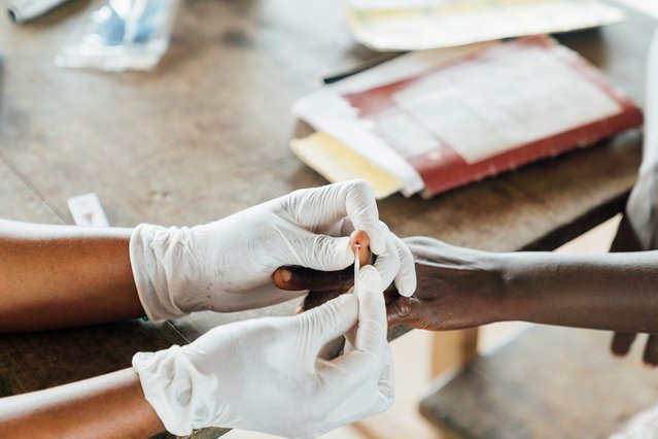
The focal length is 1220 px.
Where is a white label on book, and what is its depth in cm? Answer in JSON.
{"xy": [504, 101], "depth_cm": 92.0}
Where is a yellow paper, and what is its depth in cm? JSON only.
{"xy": [342, 163], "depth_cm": 87.7}
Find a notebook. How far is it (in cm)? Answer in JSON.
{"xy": [458, 113], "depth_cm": 90.5}
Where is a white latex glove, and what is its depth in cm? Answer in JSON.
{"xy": [262, 250], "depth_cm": 73.6}
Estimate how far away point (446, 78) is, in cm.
94.6
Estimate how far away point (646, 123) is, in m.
0.920
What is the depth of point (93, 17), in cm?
103.2
